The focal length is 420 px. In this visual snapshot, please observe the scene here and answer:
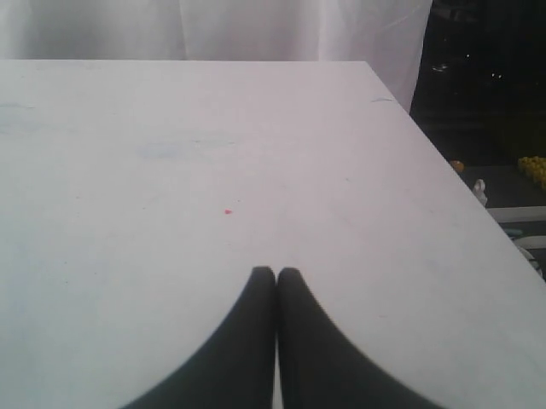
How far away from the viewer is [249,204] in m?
0.42

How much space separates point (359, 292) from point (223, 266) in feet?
0.37

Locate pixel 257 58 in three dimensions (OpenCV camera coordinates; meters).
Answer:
(-0.026, -0.226, 0.769)

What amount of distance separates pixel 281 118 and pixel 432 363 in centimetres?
36.3

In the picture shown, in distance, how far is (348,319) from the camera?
0.32 meters

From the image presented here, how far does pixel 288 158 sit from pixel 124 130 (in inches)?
8.23

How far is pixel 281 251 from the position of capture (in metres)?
0.37

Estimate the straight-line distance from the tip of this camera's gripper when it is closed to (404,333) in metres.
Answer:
0.22

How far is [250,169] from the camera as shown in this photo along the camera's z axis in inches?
18.44

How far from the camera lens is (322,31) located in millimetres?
743

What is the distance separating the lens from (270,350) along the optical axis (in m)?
0.08

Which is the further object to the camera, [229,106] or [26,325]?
[229,106]

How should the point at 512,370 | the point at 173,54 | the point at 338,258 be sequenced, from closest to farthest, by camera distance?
the point at 512,370, the point at 338,258, the point at 173,54

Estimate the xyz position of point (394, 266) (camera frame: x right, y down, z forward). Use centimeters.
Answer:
(10.5, 7.2, 36.1)

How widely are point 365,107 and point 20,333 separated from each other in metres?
0.49

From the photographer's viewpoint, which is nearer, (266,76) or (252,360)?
(252,360)

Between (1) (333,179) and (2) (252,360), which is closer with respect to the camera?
(2) (252,360)

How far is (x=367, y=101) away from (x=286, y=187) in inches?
9.95

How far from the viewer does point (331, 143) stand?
0.52 m

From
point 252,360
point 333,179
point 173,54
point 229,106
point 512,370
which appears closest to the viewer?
point 252,360

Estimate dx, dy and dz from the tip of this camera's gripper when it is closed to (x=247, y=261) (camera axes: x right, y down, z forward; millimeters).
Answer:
(-22, 34, 239)

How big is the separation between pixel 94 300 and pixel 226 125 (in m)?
0.29

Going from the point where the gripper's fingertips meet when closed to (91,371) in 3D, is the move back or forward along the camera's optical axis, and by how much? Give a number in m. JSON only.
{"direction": "forward", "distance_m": 0.155}

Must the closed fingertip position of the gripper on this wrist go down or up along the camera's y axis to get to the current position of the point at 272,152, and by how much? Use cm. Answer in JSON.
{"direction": "up", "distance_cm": 7.0}

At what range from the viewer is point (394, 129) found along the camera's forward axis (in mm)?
561

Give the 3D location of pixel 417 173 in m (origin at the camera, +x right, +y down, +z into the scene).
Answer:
(0.166, -0.010, 0.479)

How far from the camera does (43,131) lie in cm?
51.4
